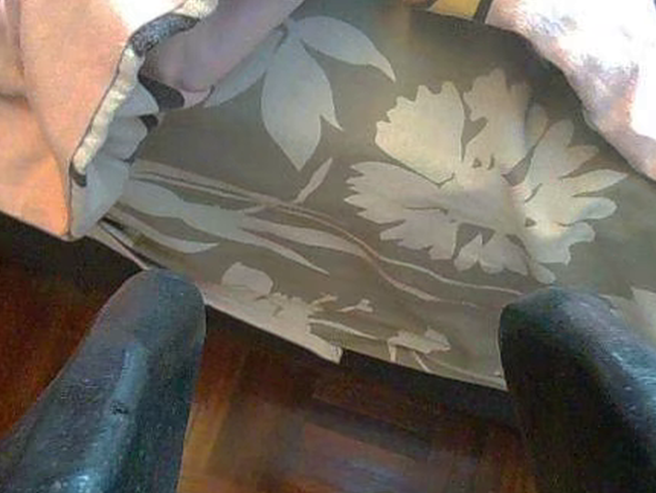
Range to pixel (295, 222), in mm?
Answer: 320 millimetres.
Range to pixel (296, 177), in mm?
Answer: 281 millimetres.
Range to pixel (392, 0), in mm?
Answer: 236 millimetres.
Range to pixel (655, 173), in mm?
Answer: 232 millimetres.
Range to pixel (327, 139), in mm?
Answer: 260 millimetres.
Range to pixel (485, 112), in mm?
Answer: 245 millimetres.
